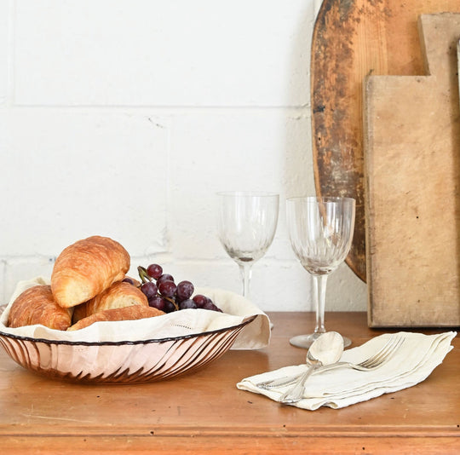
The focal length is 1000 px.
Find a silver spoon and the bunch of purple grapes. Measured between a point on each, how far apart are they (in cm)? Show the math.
Silver spoon: at (315, 360), depth ≈ 98.9 cm
Bunch of purple grapes: at (170, 291), depth ≈ 108.3 cm
Difference across the image ≈ 16.1 cm
Depth difference = 108.3 - 98.9 = 9.4 cm
Distance = sqrt(difference across the image^2 + depth difference^2) = sqrt(16.1^2 + 9.4^2) = 18.6 cm
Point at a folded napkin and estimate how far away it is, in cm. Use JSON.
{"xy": [359, 381], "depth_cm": 95.1}
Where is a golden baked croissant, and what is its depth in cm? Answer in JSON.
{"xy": [117, 315], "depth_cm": 97.2}
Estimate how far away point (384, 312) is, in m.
1.20
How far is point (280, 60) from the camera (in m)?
1.31
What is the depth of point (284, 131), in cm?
131.1
